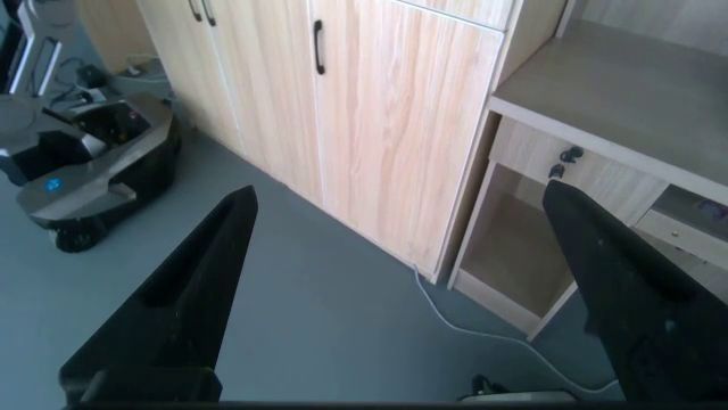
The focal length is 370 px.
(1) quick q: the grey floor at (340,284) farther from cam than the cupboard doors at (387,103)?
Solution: Yes.
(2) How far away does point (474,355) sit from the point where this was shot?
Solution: About 94.4 centimeters.
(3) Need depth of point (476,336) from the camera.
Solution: About 97.3 centimeters.
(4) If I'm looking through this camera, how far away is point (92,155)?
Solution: About 111.7 centimeters.
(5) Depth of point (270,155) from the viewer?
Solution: About 116.4 centimeters.
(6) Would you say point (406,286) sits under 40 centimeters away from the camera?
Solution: No.
